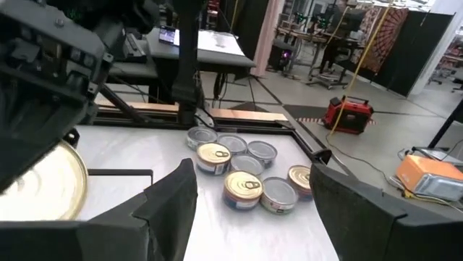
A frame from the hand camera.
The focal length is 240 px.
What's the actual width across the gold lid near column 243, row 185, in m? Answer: Roughly 0.081 m.
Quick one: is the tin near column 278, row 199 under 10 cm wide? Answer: Yes.
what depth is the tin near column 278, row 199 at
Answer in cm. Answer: Roughly 49.8 cm.
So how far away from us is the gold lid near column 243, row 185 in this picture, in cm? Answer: Roughly 50.2 cm.
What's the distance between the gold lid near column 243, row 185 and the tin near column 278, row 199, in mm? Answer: Roughly 81 mm.
